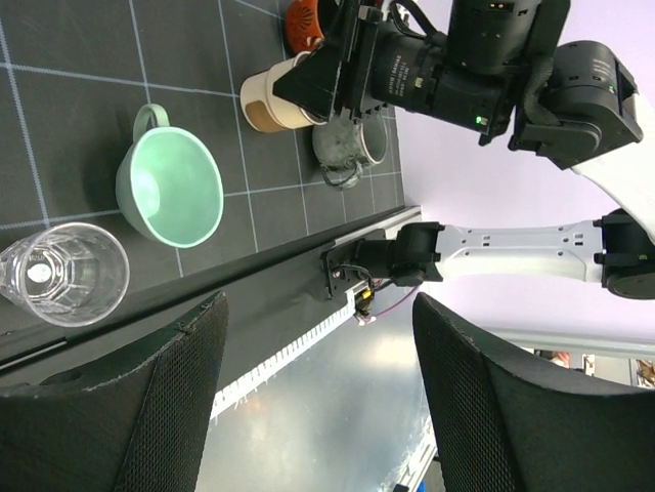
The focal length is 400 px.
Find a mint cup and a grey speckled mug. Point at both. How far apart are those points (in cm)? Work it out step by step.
Mint cup: at (169, 185), depth ≈ 35.7 cm
Grey speckled mug: at (351, 148), depth ≈ 52.0 cm
Gap in the image plane ≈ 18.7 cm
Depth gap = 52.0 - 35.7 = 16.3 cm
Total distance = √(gap in the image plane² + depth gap²) = √(18.7² + 16.3²) = 24.8 cm
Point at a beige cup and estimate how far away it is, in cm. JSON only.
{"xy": [269, 113], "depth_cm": 43.8}
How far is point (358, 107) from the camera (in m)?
0.338
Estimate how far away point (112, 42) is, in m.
0.332
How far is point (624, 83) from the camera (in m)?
0.301
